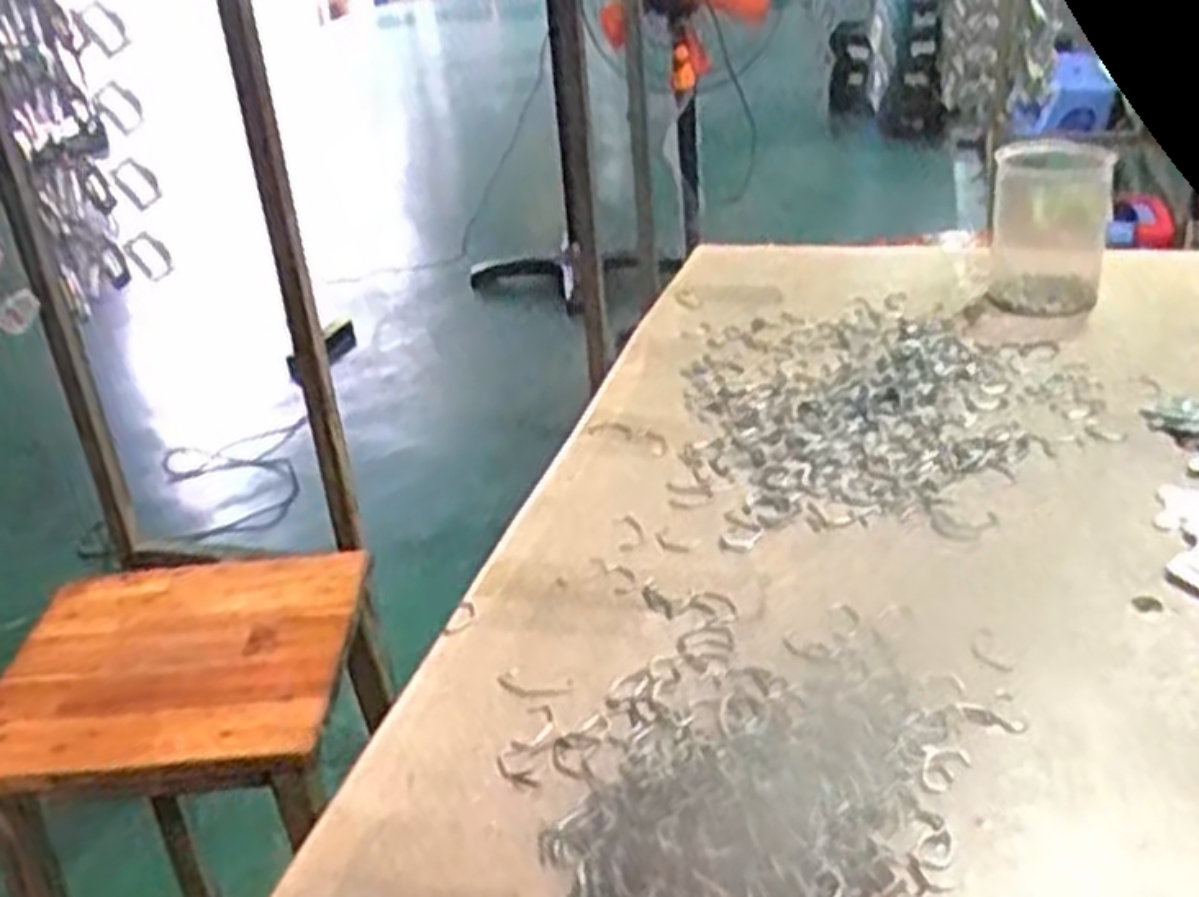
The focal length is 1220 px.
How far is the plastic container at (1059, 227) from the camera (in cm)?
112.5
